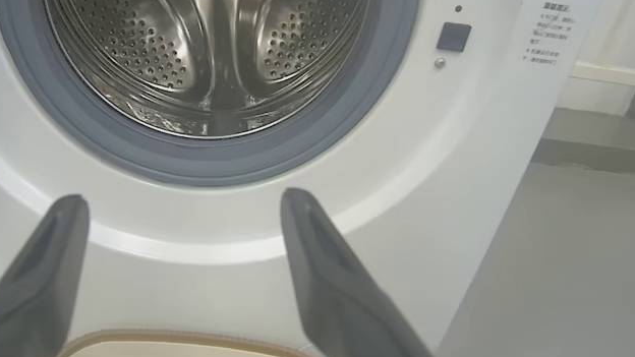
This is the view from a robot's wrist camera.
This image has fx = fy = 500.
Q: I wonder if pixel (227, 39) is further away from the camera than pixel (173, 334).
A: Yes
Q: Camera-to-pixel (377, 129) range? A rough figure will do. Tell me briefly.
A: 18 inches from the camera.
Q: Taking depth into account, what's the distance between pixel (198, 266) and pixel (377, 129)? A rough figure will do. Answer in a sentence.
A: They're about 8 inches apart.
Q: Check if pixel (198, 266) is closer to camera than pixel (566, 294).
A: Yes
Q: Estimate the camera's range to pixel (140, 164). A rough figure will do. Tell me briefly.
A: Around 17 inches.
Q: Estimate the camera's range to pixel (446, 6). A rough figure will do. Answer in a sentence.
A: The depth is 16 inches.
Q: Report the point-to-point distance between pixel (446, 6) and pixel (140, 164). A rough figure will do. Tell me briefly.
A: Best guess: 11 inches.
